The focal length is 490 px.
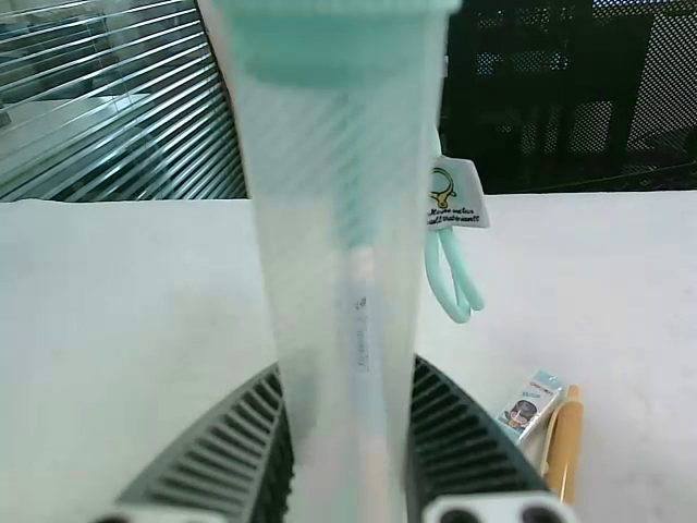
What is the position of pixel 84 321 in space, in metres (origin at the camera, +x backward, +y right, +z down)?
(-0.375, -0.200, 0.037)

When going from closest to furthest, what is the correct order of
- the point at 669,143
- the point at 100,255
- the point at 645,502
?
the point at 645,502 → the point at 100,255 → the point at 669,143

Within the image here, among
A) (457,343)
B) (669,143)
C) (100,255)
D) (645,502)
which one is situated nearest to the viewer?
(645,502)

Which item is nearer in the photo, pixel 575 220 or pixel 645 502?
pixel 645 502

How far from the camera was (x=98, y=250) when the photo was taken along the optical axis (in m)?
0.466

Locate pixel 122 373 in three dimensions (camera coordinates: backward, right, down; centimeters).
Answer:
(-32.1, -14.7, 6.5)

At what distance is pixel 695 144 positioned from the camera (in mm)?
734

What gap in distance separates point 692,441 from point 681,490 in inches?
1.04

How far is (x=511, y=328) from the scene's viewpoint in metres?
0.299

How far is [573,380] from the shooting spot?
0.261m

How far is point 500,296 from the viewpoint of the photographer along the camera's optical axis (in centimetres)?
32.3

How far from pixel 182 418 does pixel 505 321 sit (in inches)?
7.87

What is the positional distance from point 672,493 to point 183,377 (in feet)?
0.859

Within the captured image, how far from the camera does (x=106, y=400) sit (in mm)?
303

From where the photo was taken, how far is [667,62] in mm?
675

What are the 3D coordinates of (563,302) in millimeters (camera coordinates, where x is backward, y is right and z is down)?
(-308, 134, 18)

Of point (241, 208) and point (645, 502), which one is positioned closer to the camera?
point (645, 502)

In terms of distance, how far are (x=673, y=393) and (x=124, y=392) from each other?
30.6 cm

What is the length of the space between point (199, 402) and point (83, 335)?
0.443 feet

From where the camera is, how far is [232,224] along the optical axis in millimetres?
456

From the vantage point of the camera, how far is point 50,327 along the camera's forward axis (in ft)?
1.241

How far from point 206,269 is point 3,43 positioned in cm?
60.3

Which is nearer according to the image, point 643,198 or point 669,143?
point 643,198
